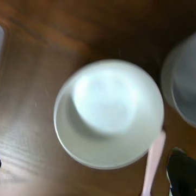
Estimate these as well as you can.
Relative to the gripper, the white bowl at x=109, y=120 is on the right.
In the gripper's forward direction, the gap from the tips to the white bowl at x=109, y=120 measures 0.131m.
